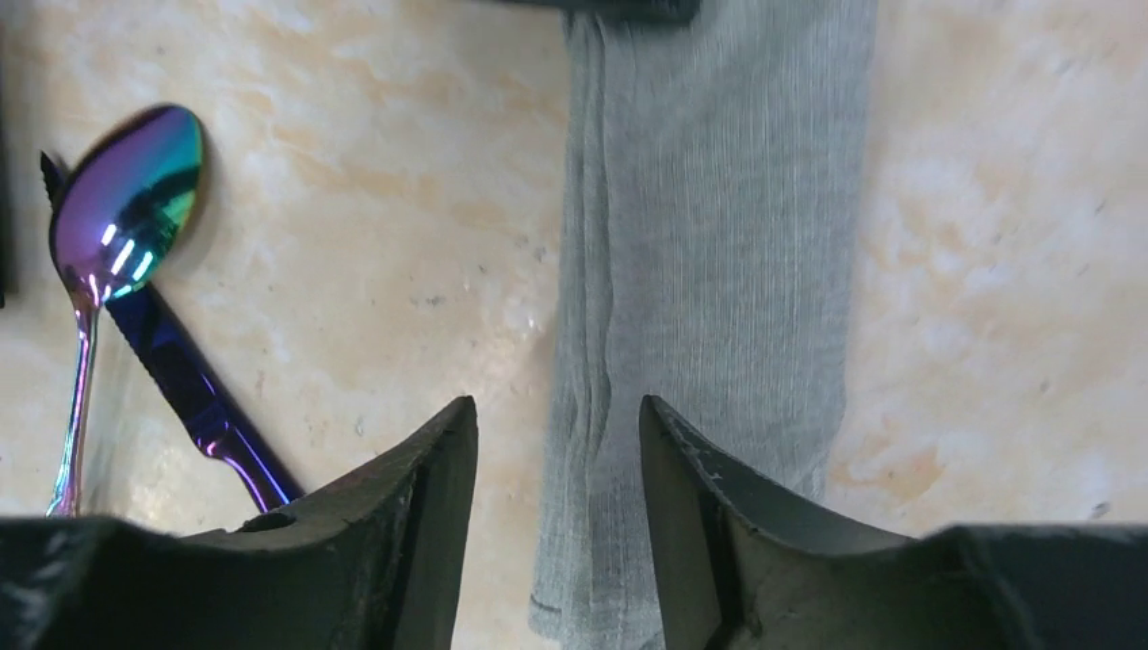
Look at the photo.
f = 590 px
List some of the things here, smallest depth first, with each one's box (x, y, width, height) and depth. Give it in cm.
- gray cloth: [531, 0, 345, 650], 17.7 cm
- iridescent metal spoon: [47, 104, 157, 412], 18.3 cm
- iridescent metal knife: [41, 153, 264, 359], 20.5 cm

